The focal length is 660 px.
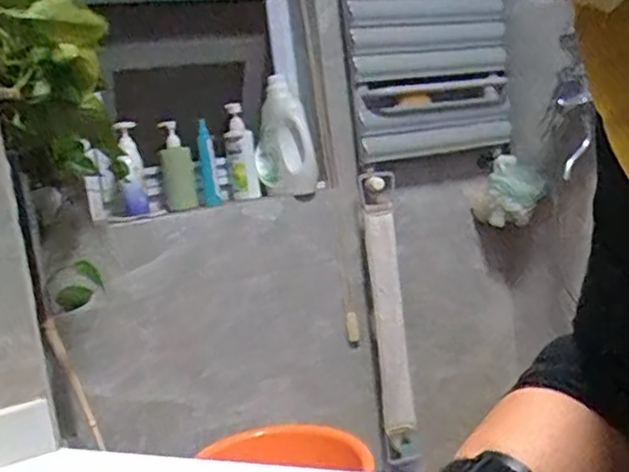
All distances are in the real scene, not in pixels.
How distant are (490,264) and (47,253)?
112.3cm

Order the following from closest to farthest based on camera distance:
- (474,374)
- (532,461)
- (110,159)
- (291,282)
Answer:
1. (532,461)
2. (110,159)
3. (291,282)
4. (474,374)

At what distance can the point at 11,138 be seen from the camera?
0.933 m

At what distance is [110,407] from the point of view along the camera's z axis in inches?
55.30

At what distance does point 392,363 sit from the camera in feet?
5.396

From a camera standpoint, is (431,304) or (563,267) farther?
(431,304)

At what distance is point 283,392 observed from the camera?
158.2 centimetres

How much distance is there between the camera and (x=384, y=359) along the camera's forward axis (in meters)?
1.650

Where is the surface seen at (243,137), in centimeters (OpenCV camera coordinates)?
(-17.3, -24.0, 160.7)

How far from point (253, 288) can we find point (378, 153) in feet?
1.420

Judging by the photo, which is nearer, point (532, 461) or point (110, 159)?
point (532, 461)

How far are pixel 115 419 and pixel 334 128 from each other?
83.0cm

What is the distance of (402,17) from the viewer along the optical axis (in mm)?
1577

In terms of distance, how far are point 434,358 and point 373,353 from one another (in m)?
0.182

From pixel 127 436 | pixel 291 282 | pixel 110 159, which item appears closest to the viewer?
pixel 110 159

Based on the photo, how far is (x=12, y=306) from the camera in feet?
1.987

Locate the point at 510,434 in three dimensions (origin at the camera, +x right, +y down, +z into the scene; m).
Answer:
(0.101, 0.102, 0.340)

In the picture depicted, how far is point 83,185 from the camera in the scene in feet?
3.936

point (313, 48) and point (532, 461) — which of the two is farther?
point (313, 48)

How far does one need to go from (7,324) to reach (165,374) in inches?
35.84

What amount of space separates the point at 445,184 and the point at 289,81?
46.7cm

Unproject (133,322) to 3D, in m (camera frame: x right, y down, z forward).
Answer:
(-0.395, 0.188, 1.440)

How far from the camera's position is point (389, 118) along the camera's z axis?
1591 millimetres
